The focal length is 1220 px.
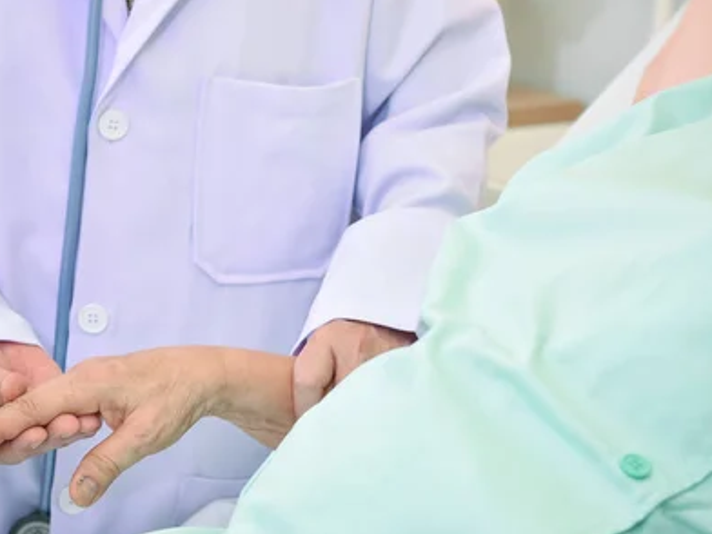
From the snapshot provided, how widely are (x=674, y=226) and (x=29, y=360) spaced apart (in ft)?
1.94

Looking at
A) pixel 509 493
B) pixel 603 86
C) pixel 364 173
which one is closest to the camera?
pixel 509 493

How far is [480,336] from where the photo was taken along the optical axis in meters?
1.01

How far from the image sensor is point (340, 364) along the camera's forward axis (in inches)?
45.5

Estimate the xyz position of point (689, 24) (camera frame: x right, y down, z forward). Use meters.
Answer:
(0.42, -0.31, 1.52)

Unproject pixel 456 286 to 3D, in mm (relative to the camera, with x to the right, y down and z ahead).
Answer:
(90, 17, 1085)

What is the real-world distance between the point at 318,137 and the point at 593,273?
35 centimetres

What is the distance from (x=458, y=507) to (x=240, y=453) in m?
0.43

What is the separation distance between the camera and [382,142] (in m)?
1.27

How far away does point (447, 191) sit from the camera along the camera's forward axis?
123 centimetres

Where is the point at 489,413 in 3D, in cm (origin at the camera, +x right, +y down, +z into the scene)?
(11, 12, 97)

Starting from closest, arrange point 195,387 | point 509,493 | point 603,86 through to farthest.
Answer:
point 509,493 < point 195,387 < point 603,86

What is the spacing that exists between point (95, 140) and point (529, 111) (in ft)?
3.53

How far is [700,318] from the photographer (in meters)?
0.93

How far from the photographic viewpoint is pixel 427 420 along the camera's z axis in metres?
0.96

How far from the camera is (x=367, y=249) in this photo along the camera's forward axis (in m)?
1.19

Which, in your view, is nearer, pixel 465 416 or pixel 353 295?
pixel 465 416

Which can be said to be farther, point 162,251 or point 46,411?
point 162,251

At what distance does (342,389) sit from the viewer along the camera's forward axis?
103 centimetres

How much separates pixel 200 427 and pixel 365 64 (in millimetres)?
416

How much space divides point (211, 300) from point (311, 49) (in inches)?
10.8

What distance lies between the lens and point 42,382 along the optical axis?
1.09 m

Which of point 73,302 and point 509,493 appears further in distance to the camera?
point 73,302
